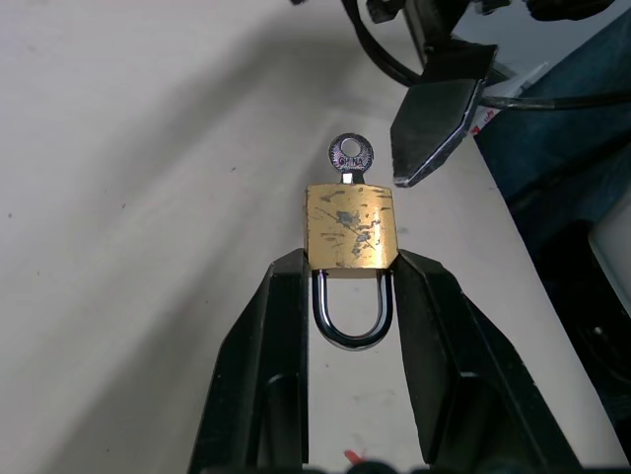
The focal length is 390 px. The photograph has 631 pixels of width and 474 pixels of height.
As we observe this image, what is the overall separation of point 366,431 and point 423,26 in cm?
15.9

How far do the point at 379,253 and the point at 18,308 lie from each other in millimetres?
113

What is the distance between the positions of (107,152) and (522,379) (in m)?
0.168

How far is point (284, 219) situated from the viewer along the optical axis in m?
0.186

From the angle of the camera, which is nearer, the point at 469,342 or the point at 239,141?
the point at 469,342

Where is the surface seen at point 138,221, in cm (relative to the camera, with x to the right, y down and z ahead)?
(-6.9, -0.7, 15.2)

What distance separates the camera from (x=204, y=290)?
0.491 feet

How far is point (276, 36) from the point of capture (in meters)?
0.269

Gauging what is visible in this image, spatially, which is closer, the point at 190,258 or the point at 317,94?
the point at 190,258

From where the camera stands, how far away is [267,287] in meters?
0.082

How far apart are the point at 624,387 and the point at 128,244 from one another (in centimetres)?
32.6

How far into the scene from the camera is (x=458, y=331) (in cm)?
6.7

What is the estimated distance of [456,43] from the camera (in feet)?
0.497

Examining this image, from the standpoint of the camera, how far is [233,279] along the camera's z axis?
0.158 m

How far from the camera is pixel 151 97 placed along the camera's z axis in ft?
0.624

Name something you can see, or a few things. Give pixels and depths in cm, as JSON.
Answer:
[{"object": "padlock", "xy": [350, 228], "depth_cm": 9.0}]

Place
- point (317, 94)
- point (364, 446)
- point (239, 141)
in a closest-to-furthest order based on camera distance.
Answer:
point (364, 446) → point (239, 141) → point (317, 94)

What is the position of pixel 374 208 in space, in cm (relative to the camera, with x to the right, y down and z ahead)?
(1.4, -0.7, 9.0)
